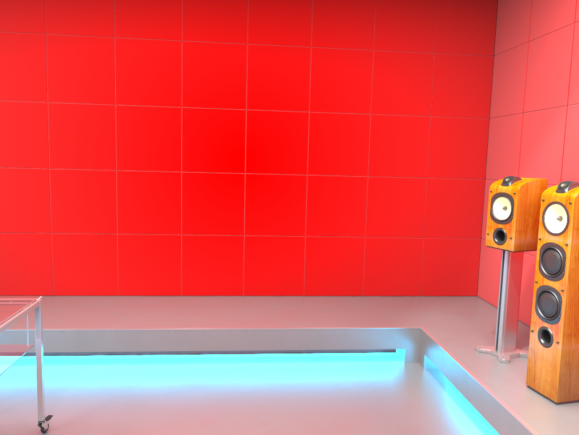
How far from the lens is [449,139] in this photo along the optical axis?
162 inches

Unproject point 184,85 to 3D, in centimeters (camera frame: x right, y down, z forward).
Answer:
(-81, -102, 388)

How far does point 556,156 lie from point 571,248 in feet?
3.91

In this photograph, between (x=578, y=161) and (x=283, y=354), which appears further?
(x=283, y=354)

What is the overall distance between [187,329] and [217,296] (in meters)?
0.80

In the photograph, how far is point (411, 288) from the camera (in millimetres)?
4238

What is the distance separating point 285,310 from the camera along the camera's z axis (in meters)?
3.74

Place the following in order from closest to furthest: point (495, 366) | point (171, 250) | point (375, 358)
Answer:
1. point (495, 366)
2. point (375, 358)
3. point (171, 250)

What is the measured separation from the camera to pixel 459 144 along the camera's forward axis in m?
4.14

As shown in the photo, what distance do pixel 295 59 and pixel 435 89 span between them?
1159 mm

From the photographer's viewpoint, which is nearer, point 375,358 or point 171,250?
point 375,358

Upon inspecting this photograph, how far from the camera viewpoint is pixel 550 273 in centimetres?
240

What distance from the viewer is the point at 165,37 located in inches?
150

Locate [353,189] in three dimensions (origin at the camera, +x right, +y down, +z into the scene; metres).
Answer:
(0.52, -0.23, 4.09)

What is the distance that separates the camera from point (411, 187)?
13.6ft

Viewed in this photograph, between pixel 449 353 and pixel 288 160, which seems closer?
pixel 449 353

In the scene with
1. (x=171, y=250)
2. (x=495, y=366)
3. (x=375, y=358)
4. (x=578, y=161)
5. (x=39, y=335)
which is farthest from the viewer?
(x=171, y=250)

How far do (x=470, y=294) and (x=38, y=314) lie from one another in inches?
132

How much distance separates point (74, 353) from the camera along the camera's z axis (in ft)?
11.3

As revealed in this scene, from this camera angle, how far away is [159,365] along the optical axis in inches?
130

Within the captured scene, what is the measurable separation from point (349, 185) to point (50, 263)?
245 centimetres

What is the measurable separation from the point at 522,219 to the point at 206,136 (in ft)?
7.71

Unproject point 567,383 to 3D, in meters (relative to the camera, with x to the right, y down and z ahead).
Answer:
(1.32, 0.78, 2.37)
